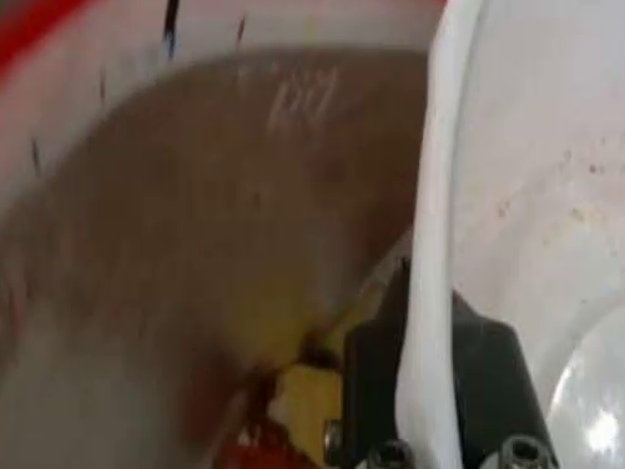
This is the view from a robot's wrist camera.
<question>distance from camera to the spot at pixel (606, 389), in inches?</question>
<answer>7.1</answer>
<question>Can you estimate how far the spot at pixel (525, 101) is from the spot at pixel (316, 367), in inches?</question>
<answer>9.2</answer>
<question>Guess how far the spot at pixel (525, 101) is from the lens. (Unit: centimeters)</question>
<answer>17.5</answer>
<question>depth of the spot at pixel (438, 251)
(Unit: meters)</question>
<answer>0.113</answer>
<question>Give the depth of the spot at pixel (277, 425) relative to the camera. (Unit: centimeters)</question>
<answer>37.4</answer>
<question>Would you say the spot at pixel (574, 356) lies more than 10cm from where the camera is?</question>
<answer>Yes</answer>
